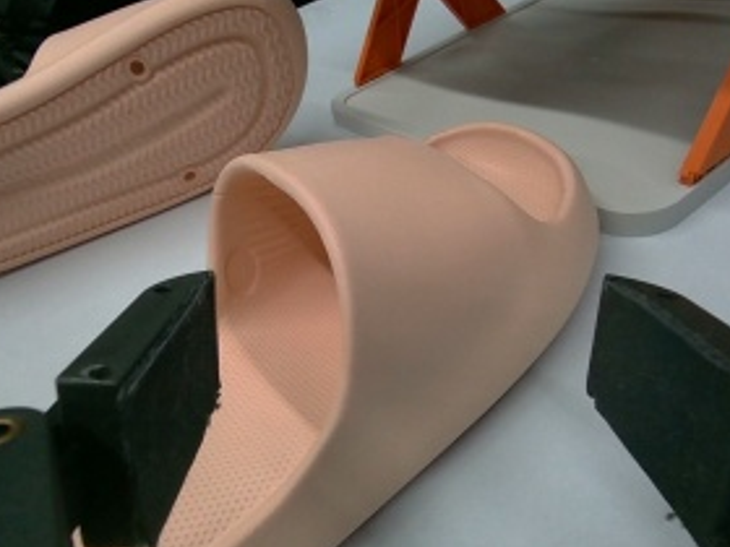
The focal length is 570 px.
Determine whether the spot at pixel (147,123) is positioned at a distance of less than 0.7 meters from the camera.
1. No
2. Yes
2. Yes
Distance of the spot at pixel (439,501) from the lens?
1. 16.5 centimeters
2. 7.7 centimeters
1. 16.5 centimeters
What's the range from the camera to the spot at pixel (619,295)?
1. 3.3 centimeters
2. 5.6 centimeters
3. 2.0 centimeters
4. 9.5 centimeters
4. 9.5 centimeters
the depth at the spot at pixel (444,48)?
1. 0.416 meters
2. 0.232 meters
1. 0.416 meters
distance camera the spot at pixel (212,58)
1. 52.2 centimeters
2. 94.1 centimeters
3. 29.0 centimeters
3. 29.0 centimeters
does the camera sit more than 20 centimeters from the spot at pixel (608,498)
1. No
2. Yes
1. No
